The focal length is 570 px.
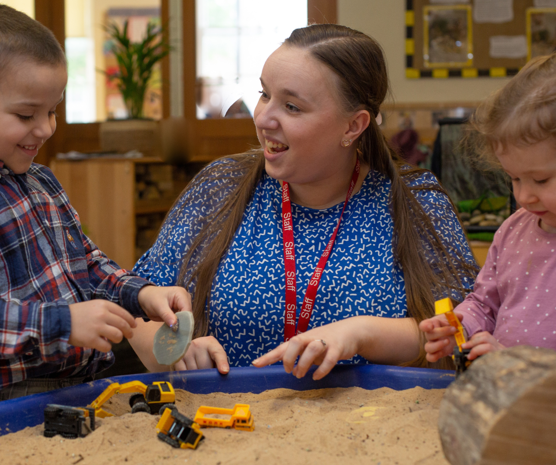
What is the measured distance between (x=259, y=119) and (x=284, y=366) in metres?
0.51

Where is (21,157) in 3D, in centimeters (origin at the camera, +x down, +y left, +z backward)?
(-12, 41, -92)

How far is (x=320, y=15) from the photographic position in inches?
144

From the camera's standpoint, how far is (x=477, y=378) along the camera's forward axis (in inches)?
23.3

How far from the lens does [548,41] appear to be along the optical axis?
3402 mm

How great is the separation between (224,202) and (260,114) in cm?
25

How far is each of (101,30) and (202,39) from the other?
1670 millimetres

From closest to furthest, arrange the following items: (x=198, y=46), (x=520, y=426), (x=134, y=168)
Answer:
(x=520, y=426), (x=134, y=168), (x=198, y=46)

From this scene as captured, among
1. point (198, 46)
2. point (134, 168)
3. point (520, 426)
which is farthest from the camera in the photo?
point (198, 46)

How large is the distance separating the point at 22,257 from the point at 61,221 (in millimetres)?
134

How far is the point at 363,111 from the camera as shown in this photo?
123 centimetres

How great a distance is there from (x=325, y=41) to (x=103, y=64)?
15.5ft

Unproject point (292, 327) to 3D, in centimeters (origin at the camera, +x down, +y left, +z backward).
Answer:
(20, -3, -118)

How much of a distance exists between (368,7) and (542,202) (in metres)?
2.96

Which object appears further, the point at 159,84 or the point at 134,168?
the point at 159,84

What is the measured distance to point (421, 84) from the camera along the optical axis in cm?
351

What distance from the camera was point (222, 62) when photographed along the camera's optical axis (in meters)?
4.15

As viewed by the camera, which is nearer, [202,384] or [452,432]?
[452,432]

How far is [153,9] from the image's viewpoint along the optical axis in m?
5.22

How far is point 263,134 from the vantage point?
1.19 metres

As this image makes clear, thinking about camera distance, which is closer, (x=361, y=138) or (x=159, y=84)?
(x=361, y=138)

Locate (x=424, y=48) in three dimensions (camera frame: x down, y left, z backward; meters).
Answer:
(-1.12, -0.89, -3.49)

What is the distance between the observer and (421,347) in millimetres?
1090
